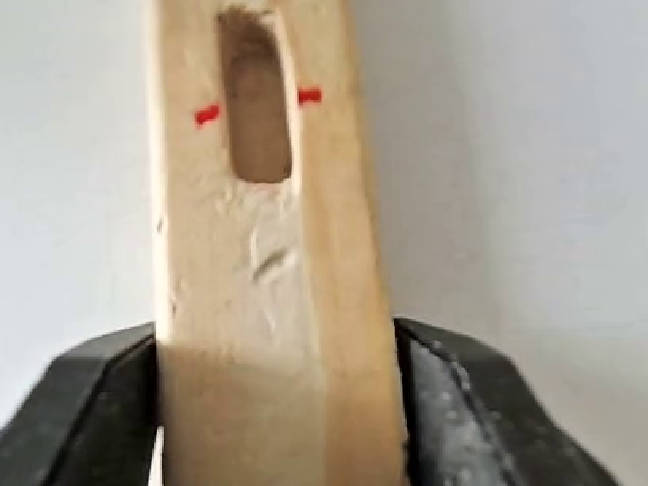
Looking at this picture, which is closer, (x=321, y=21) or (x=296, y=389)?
(x=296, y=389)

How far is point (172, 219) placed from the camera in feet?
0.28

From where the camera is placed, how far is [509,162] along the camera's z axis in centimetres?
12.5

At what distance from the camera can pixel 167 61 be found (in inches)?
3.69

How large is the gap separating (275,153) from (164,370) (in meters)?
0.04

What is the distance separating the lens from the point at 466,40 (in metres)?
0.13

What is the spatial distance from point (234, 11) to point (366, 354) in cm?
7.1

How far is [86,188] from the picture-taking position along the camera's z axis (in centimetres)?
11.4

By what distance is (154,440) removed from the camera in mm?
79

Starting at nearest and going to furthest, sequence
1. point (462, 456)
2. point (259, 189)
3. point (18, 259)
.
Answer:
point (462, 456)
point (259, 189)
point (18, 259)

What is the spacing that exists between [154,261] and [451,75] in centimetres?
8.9

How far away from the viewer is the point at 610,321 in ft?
0.38

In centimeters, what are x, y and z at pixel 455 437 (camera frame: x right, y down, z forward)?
(1.8, 2.6, 6.4)

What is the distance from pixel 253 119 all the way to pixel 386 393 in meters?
0.06

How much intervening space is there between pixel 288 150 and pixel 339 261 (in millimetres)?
24

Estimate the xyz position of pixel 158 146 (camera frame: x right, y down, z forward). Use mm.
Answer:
(-31, -18, 89)

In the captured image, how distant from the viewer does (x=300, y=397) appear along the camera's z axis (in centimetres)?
7.5

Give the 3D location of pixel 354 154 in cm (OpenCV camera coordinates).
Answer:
(0.5, -1.5, 9.0)

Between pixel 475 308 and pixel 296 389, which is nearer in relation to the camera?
pixel 296 389

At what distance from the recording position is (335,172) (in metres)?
0.09

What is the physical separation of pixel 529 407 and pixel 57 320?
9.8cm

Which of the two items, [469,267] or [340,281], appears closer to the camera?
[340,281]

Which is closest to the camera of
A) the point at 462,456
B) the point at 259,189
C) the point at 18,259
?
the point at 462,456
